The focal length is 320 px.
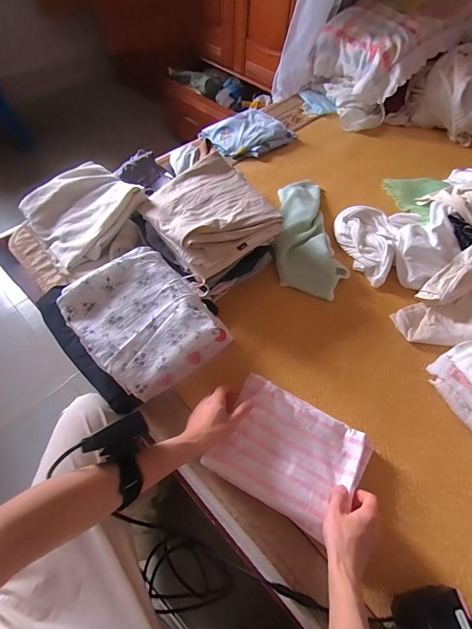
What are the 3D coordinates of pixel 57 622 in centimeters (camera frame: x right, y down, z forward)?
(-20.2, 34.9, 36.3)

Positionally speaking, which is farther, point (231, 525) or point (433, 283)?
point (433, 283)

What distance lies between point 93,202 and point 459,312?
2.750 feet

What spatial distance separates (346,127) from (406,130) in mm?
217

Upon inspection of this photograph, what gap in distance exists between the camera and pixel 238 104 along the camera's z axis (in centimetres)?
151.6

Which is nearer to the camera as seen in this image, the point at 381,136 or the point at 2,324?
the point at 381,136

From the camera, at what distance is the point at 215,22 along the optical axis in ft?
4.719

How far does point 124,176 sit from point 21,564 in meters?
0.826

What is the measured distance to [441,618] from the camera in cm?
38.9

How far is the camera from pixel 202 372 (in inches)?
23.41

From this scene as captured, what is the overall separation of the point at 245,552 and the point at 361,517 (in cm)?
18.0

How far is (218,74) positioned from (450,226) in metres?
1.513

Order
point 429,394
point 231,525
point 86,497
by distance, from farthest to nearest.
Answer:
point 429,394, point 231,525, point 86,497

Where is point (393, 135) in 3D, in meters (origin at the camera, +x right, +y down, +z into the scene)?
(0.528, -0.601, 1.072)

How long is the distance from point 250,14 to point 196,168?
1.078 m

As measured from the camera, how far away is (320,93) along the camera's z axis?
3.818 ft

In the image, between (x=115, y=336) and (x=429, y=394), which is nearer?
(x=115, y=336)

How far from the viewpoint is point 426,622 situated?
0.384 metres

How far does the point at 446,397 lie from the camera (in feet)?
1.891

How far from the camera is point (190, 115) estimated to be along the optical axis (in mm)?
1598

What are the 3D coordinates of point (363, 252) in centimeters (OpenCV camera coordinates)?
(29.3, -14.2, 73.3)

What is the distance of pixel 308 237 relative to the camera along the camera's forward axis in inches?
29.54

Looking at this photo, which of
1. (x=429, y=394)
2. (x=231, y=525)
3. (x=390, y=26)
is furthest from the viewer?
(x=390, y=26)
